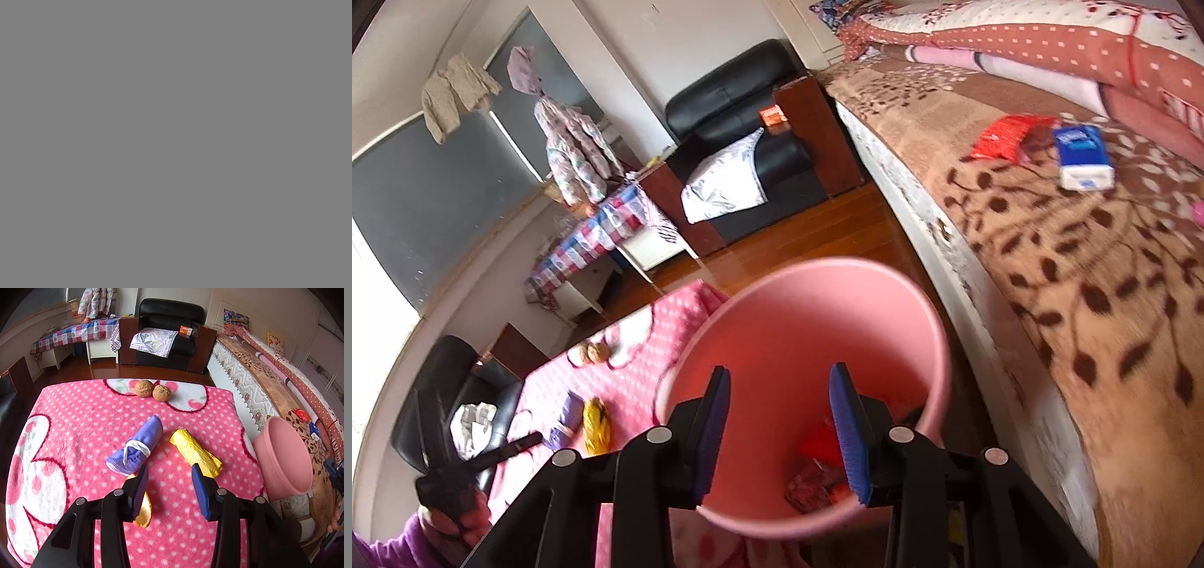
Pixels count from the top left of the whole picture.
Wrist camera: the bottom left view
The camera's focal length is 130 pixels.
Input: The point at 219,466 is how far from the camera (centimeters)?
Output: I'd estimate 18.6 centimeters.
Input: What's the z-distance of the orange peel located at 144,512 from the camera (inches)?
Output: It's 5.4 inches away.
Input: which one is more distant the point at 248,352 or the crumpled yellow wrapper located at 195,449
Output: The point at 248,352 is the farther one.
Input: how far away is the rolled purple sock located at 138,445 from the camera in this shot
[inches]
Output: Around 6.8 inches.
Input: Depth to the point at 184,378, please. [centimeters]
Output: 122.5 centimeters, roughly.
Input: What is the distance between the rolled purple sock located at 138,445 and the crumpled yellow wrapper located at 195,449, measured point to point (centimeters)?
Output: Somewhere around 8.1 centimeters.
